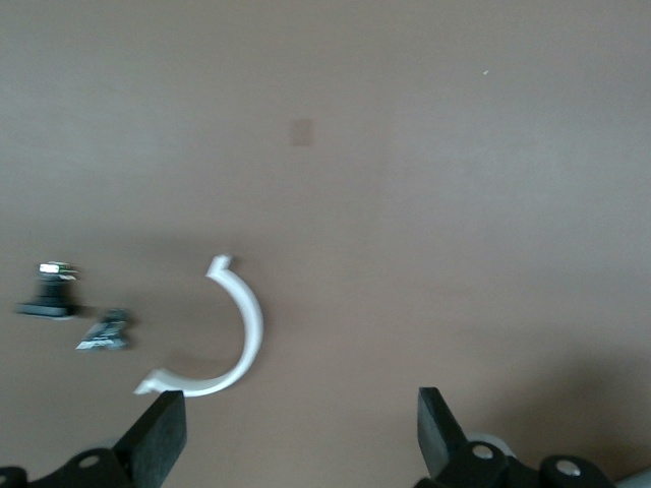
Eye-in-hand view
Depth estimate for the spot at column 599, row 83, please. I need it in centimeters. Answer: 43.3 cm.
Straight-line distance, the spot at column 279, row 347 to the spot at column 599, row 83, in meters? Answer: 0.473 m.
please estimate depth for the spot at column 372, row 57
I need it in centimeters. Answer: 43.1 cm.
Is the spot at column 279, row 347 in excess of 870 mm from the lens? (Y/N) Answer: N.
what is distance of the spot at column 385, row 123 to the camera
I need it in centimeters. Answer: 44.1 cm.
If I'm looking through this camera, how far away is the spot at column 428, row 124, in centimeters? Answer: 44.1 cm.
